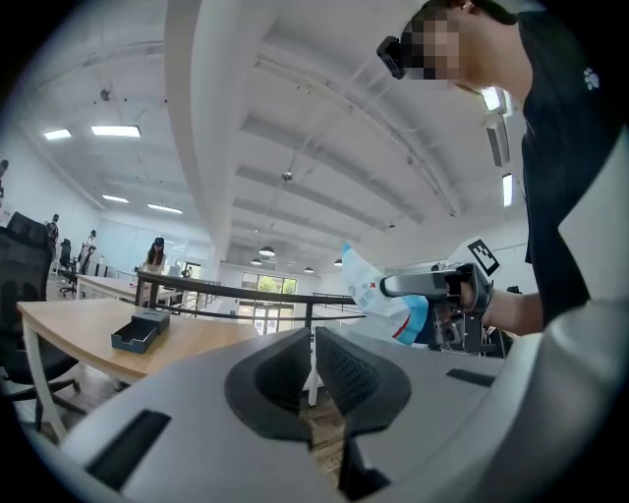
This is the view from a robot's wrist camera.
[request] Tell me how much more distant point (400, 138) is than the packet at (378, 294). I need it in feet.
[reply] Close to 5 feet.
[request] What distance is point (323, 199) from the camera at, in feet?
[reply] 14 feet or so.
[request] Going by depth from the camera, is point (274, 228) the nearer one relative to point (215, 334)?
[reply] no
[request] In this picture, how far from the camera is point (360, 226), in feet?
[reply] It's 19 feet away.
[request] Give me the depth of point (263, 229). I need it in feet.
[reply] Maybe 20 feet.
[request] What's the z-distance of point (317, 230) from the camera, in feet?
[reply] Around 20 feet.
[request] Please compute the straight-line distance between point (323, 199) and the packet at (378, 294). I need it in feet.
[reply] About 15 feet.
